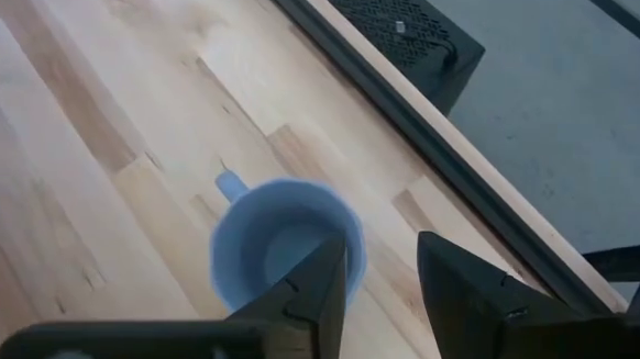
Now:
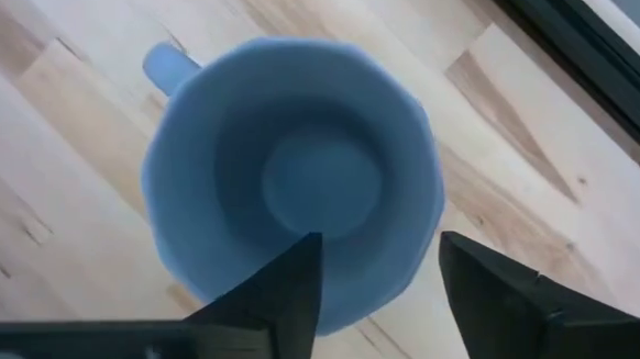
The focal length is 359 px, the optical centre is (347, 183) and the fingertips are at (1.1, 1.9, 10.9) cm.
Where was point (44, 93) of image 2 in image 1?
[129, 187]
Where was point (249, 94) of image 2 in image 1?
[274, 203]
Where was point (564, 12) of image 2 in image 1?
[465, 175]
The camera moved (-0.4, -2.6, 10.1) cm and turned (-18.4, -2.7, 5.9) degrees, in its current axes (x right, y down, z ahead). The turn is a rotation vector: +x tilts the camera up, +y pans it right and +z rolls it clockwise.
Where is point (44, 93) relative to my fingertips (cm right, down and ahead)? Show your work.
Match in image 1: (129, 187)
Lens distortion: small
Corrected for the turn = (129, 187) rotated by (18.4, 2.7, -5.9) degrees = (139, 92)
Parallax in x = 139 - 44 = 95 px
Pixels from centre = 139 - 347 = -208 px
Depth = (focal length * move right - pixels from centre * move ahead) / parallax = (359 * (-0.4) - (-208) * 10.1) / 95 = (-143.6 - (-2100.8)) / 95 = 1957.2 / 95 = 20.6 cm
Right of the camera: about -17.7 cm
Down from the camera: about -5.2 cm
From the fingertips = (right, down, depth) - fingertips = (-17.7, -5.2, 20.6) - (1.1, 1.9, 10.9) = (-18.8, -7.1, 9.7) cm
Would closing now pinch that exact spot? no
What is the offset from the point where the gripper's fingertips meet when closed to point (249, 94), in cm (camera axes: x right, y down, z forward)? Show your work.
Match in image 1: (274, 203)
Lens distortion: small
Corrected for the turn = (274, 203) rotated by (18.4, 2.7, -5.9) degrees = (286, 93)
Parallax in x = 286 - 249 = 37 px
Pixels from centre = 286 - 347 = -61 px
Depth = (focal length * move right - pixels from centre * move ahead) / parallax = (359 * (-0.4) - (-61) * 10.1) / 37 = (-143.6 - (-616.1)) / 37 = 472.5 / 37 = 12.8 cm
Right of the camera = (x - centre x) * depth / focal length = (249 - 347) * 12.8 / 359 = -3.5 cm
Down from the camera = (y - centre y) * depth / focal length = (94 - 183) * 12.8 / 359 = -3.2 cm
From the fingertips = (right, down, depth) - fingertips = (-3.5, -3.2, 12.8) - (1.1, 1.9, 10.9) = (-4.6, -5.1, 1.9) cm
Would closing now pinch that exact spot? no
